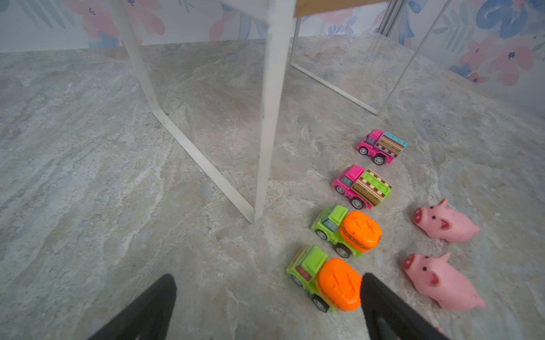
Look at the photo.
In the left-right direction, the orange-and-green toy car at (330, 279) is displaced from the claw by 4 cm to the right.
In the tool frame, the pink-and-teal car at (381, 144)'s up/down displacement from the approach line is 1 cm up.
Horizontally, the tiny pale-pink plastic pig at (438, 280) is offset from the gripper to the right.
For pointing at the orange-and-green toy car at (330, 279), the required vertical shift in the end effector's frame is down.
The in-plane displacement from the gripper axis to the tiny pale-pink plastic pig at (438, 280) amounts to 14 cm to the right and 5 cm down.
